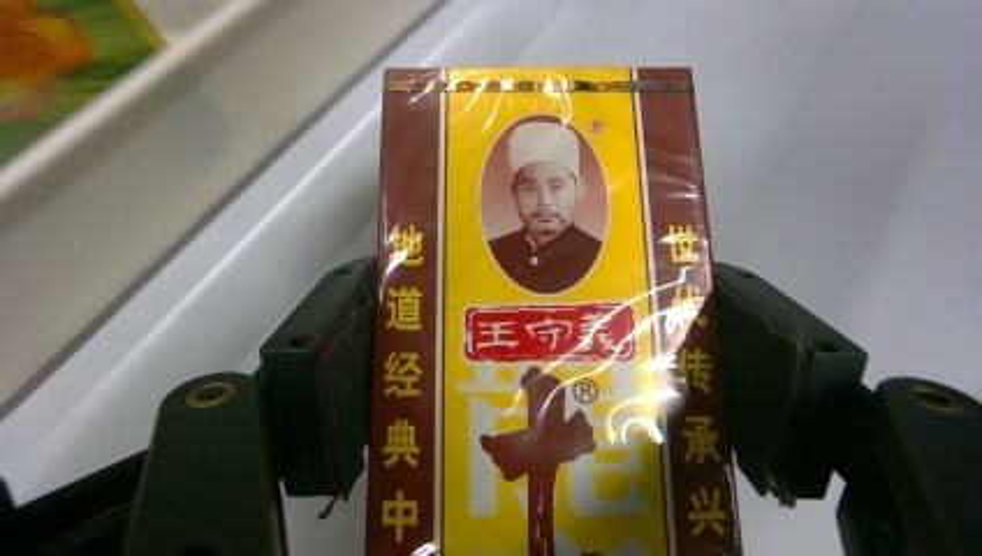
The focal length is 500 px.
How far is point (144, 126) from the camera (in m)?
0.090
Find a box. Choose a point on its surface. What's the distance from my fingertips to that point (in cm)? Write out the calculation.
Where the fingertips would meet: at (533, 312), depth ≈ 11.4 cm
Box: at (550, 445), depth ≈ 7.3 cm
Ahead = object depth - fingertip depth = 7.3 - 11.4 = -4.1 cm
Right of the fingertips ≈ -0.1 cm
Down from the fingertips ≈ 1.7 cm
Distance = √(ahead² + right² + down²) = √((-4.1)² + (-0.1)² + 1.7²) = 4.4 cm
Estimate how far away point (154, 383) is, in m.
0.114
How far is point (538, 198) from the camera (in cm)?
8.1
